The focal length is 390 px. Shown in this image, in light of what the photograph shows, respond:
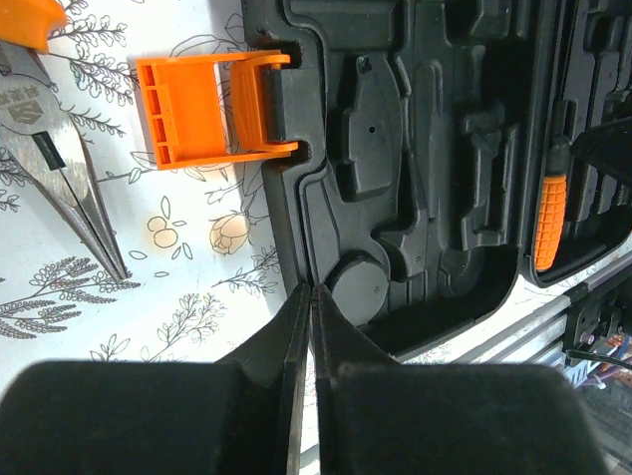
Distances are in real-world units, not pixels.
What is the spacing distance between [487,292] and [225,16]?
0.669 ft

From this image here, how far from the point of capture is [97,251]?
0.13m

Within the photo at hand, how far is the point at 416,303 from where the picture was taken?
0.739 feet

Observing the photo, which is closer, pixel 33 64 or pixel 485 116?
pixel 33 64

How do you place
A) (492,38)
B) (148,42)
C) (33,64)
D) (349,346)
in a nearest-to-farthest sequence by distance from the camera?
(349,346) < (33,64) < (148,42) < (492,38)

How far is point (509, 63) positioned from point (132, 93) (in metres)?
0.18

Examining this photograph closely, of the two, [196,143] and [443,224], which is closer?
[196,143]

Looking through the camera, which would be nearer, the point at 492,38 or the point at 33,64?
the point at 33,64

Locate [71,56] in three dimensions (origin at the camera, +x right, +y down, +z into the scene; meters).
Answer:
(-0.077, -0.057, 0.121)

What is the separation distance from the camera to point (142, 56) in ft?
0.43

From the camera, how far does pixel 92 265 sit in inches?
5.50

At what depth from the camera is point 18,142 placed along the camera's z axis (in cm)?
10.8

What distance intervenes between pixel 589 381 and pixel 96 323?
49.7cm

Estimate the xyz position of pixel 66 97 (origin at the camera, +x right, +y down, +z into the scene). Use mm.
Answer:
(-80, -45, 123)

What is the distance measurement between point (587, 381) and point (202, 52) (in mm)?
500

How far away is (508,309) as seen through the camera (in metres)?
0.30

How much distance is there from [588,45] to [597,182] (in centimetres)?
8.9

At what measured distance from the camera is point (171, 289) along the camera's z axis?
157 mm

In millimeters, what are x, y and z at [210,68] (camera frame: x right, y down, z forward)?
(-38, -60, 138)

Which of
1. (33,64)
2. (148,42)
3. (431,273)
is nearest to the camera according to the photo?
(33,64)

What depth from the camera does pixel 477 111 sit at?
7.85 inches

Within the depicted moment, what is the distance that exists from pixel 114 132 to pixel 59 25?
3.3 cm

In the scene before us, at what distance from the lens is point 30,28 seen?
10.2cm
